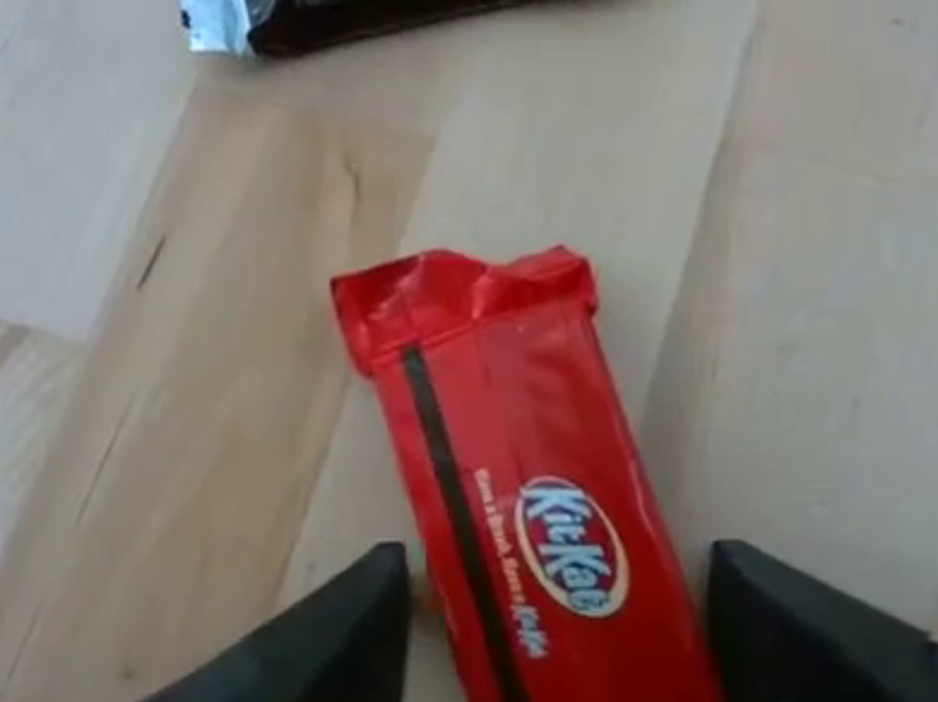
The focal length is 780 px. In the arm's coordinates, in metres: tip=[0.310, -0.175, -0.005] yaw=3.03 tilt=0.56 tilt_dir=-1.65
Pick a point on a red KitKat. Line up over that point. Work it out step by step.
Red KitKat: pixel (539, 566)
Where the gripper would land: (562, 575)
Gap right in the picture ≈ -0.003 m
Gap up in the picture ≈ 0.001 m
Picture right, in the arm's axes = (cos(yaw), sin(yaw)) = (cos(3.03), sin(3.03)) = (-0.994, 0.111)
Picture up, in the arm's axes = (-sin(yaw), cos(yaw)) = (-0.111, -0.994)
Move = gap right × picture right + gap up × picture up = -0.003 × (-0.994, 0.111) + 0.001 × (-0.111, -0.994) = (0.003, -0.001) m
Goal = tip + move = (0.310, -0.175) + (0.003, -0.001) = (0.313, -0.176) m
Length of the move = √(0.003² + (-0.001)²) = 0.003 m
Lined up already (within 0.02 m)? 0.003 < 0.02, so yes
